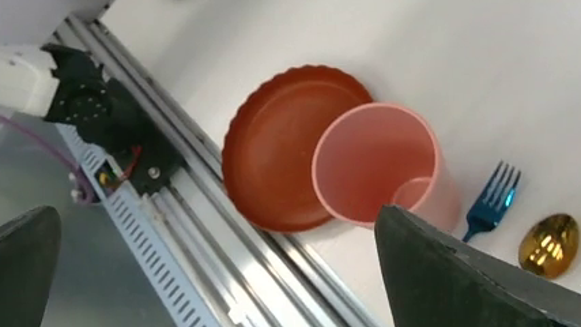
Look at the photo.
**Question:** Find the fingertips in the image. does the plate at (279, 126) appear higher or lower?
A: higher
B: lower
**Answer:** A: higher

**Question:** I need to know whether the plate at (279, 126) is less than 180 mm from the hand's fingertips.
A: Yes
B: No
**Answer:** B: No

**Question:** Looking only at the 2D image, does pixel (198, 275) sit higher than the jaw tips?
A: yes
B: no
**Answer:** B: no

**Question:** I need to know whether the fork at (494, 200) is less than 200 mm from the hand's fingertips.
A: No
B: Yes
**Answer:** A: No

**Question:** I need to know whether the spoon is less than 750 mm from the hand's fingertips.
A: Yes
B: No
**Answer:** A: Yes

